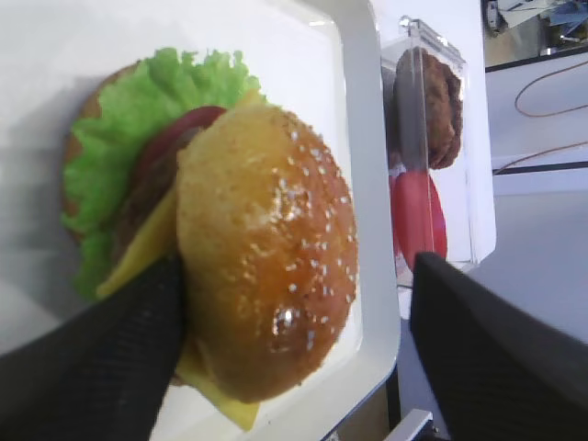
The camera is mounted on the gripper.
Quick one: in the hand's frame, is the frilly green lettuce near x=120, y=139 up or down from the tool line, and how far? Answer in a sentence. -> Move 3.7 cm up.
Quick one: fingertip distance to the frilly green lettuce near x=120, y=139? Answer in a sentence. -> That's about 7.3 cm.
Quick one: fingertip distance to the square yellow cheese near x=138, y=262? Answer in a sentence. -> That's about 4.3 cm.
